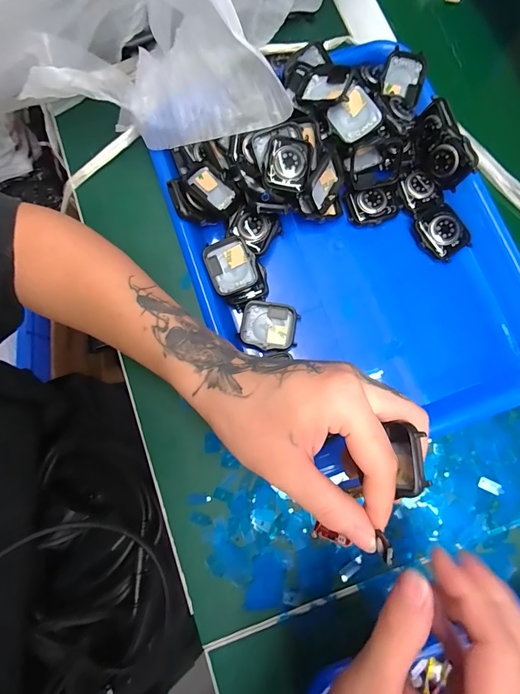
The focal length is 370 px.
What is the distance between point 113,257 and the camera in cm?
26.4

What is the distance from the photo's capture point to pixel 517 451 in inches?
11.41

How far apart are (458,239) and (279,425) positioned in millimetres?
229

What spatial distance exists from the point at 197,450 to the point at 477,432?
0.222 metres

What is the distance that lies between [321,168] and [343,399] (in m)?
0.196

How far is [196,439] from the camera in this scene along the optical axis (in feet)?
0.987

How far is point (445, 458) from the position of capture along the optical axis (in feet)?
0.958

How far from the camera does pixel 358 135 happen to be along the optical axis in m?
0.288

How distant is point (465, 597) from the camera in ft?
0.598

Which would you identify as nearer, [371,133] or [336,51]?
[371,133]

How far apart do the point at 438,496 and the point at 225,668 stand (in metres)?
0.200

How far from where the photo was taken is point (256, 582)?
28.6cm

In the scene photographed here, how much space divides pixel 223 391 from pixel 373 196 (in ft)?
0.717

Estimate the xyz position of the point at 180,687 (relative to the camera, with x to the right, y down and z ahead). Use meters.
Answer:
(-0.185, 0.795, 0.930)

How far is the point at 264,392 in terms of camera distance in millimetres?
195

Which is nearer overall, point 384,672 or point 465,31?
point 384,672

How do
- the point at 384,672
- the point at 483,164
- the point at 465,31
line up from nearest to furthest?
the point at 384,672
the point at 483,164
the point at 465,31

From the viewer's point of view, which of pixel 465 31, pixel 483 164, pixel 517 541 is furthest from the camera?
pixel 465 31

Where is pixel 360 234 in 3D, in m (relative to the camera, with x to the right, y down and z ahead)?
(0.088, -0.099, 0.315)

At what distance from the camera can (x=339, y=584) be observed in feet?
0.936

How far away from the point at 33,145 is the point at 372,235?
3.153 feet

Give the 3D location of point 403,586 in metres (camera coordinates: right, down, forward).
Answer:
(0.071, 0.118, 0.189)
